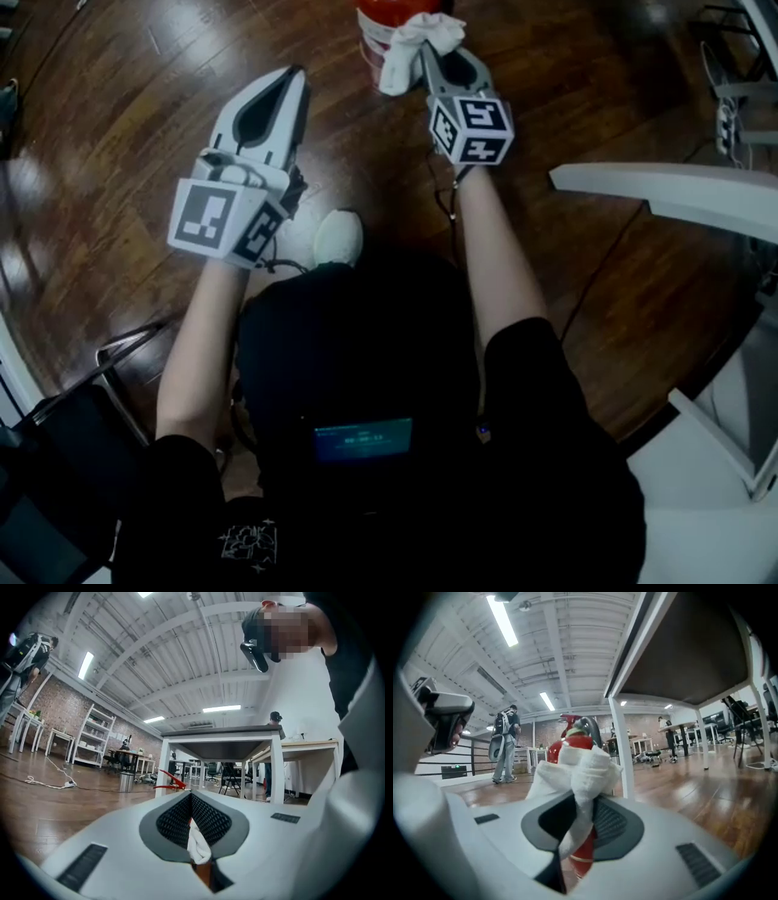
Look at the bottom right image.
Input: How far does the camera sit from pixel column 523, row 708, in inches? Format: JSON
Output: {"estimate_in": 150}
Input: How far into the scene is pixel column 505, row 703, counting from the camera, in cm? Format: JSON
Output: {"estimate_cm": 308}
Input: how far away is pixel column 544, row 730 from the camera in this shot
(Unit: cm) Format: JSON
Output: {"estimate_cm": 435}
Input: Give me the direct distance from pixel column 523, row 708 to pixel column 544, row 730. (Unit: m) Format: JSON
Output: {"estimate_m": 1.50}
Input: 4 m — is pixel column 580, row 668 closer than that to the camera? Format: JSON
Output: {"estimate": true}
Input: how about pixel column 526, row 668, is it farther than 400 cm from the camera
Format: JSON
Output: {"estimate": false}
